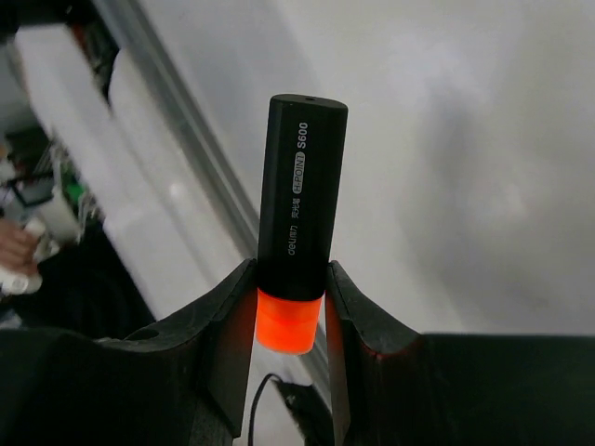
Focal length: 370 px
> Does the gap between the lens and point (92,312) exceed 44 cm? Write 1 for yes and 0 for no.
1
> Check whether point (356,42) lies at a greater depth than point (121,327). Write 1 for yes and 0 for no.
0
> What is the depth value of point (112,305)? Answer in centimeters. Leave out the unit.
90.8
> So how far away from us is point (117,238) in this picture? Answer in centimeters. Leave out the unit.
79.6
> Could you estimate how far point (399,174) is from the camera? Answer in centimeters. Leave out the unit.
19.9
